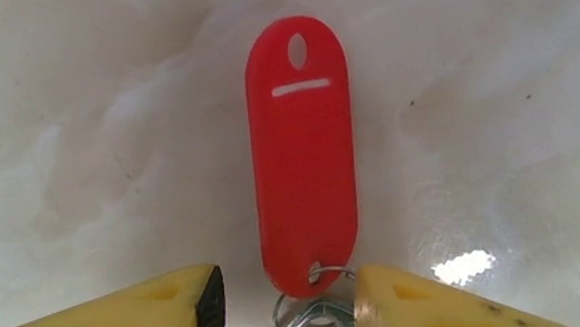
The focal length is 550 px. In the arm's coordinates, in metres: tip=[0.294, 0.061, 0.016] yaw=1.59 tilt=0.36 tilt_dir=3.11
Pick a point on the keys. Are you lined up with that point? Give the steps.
Keys: at (302, 150)
Where the gripper would land: (288, 282)
Offset right in the picture ≈ 0.002 m
Offset up in the picture ≈ 0.024 m
Picture right, in the arm's axes = (cos(yaw), sin(yaw)) = (cos(1.59), sin(1.59)) = (-0.019, 1.000)
Picture up, in the arm's axes = (-sin(yaw), cos(yaw)) = (-1.000, -0.019)
Move = offset right · picture right + offset up · picture up = 0.002 · (-0.019, 1.000) + 0.024 · (-1.000, -0.019) = (-0.024, 0.002) m
Target = tip + move = (0.294, 0.061) + (-0.024, 0.002) = (0.270, 0.063) m
Length of the move = √((-0.024)² + 0.002²) = 0.024 m
Lined up (within 0.02 m)? 0.024 ≥ 0.02, so no
